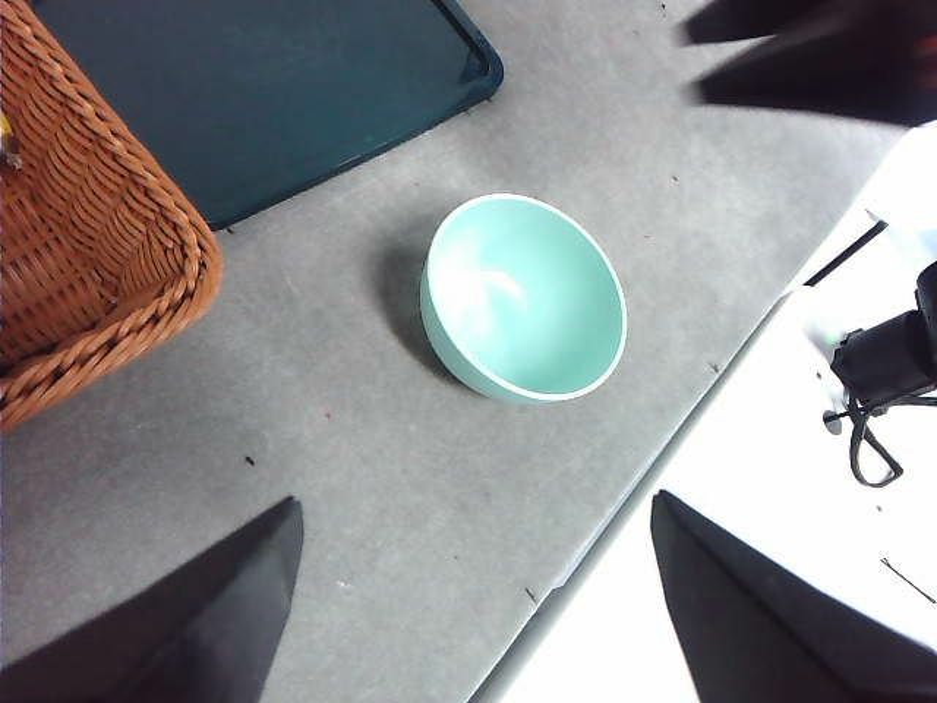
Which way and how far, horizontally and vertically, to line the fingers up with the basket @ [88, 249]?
Left: 0.176 metres, up: 0.009 metres
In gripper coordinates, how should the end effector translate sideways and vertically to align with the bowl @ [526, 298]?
Right: 0.028 metres, down: 0.041 metres
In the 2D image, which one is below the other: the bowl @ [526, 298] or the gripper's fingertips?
The gripper's fingertips
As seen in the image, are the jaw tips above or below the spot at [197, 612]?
Above
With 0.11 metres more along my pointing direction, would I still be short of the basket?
Yep
